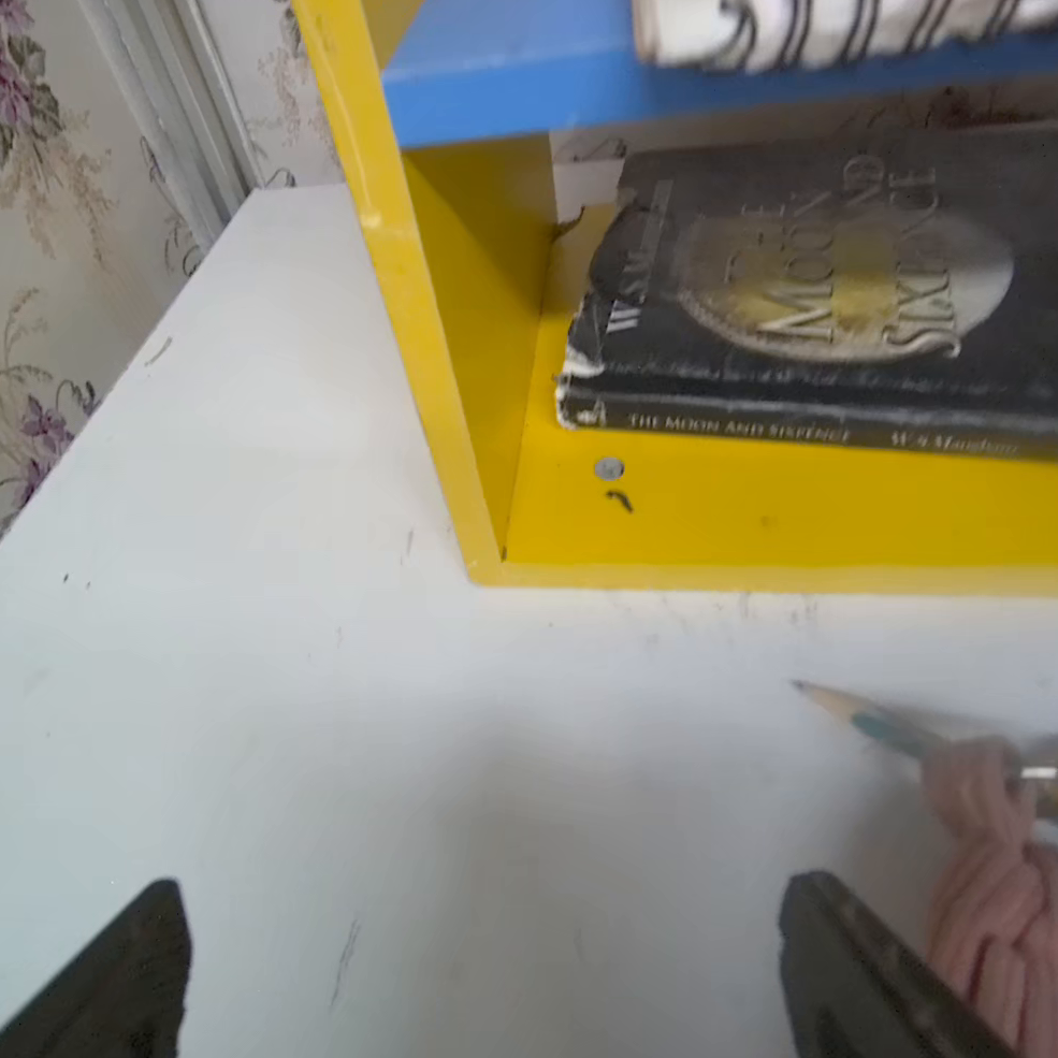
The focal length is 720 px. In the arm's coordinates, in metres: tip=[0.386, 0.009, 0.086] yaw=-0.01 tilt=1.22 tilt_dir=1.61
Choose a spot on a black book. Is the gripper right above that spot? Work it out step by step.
Black book: at (995, 294)
Where the gripper would land: (551, 1025)
Gap right in the picture ≈ 0.155 m
Gap up in the picture ≈ 0.171 m
Picture right, in the arm's axes = (cos(yaw), sin(yaw)) = (cos(-0.01), sin(-0.01)) = (1.000, -0.010)
Picture up, in the arm's axes = (-sin(yaw), cos(yaw)) = (0.010, 1.000)
Move = gap right × picture right + gap up × picture up = 0.155 × (1.000, -0.010) + 0.171 × (0.010, 1.000) = (0.157, 0.169) m
Goal = tip + move = (0.386, 0.009) + (0.157, 0.169) = (0.543, 0.178) m
Length of the move = √(0.157² + 0.169²) = 0.231 m
Lined up (within 0.02 m)? 0.231 ≥ 0.02, so no
